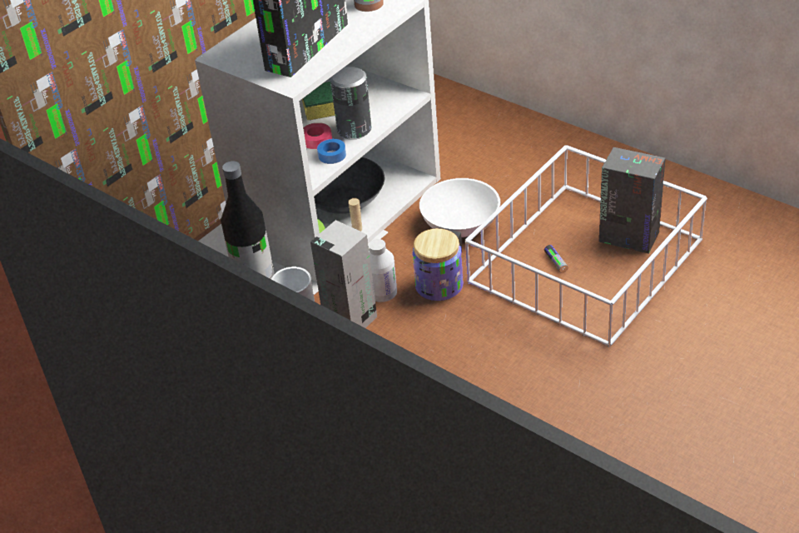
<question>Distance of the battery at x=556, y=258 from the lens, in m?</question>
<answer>~2.32 metres</answer>
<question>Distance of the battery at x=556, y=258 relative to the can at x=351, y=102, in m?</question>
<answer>~0.48 metres</answer>
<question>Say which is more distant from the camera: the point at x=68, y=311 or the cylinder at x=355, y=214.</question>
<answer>the cylinder at x=355, y=214</answer>
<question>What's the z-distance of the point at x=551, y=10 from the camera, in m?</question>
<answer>~2.52 metres</answer>
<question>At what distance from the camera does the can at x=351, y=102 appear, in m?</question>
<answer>~2.25 metres</answer>
